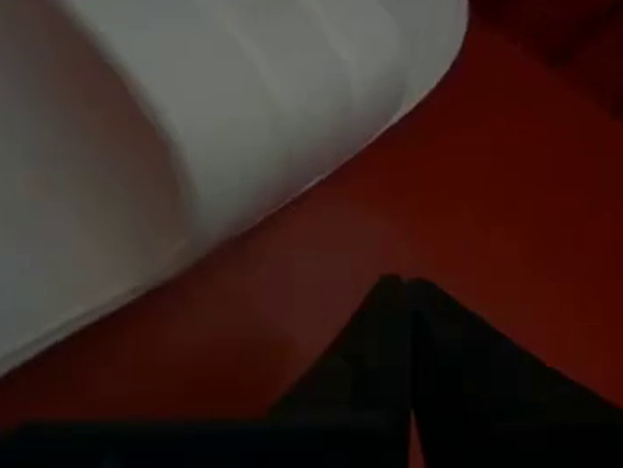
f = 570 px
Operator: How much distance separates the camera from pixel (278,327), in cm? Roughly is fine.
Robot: Around 14 centimeters.
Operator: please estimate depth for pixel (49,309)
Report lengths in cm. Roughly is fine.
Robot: Around 12 centimeters.
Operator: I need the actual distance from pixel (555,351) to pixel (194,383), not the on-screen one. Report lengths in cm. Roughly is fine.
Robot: Around 11 centimeters.
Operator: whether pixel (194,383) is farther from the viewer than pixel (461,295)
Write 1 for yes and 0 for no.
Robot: 0
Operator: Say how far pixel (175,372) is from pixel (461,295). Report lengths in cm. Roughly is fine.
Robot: Around 8 centimeters.
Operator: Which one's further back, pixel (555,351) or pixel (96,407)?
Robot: Pixel (555,351).
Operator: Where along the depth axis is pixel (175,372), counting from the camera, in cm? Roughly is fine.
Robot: Around 14 centimeters.
